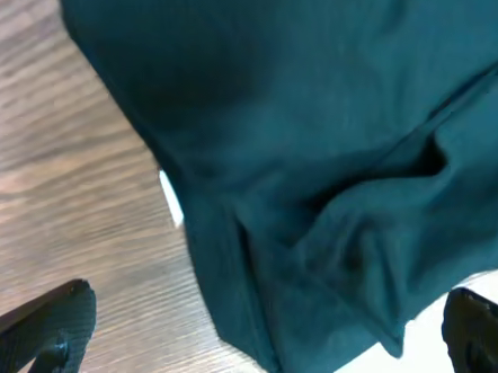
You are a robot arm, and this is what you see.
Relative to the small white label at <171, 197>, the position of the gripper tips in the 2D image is lower.
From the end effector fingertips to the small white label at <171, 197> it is 9.8 centimetres.
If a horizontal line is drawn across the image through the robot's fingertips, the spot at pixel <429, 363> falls below it.
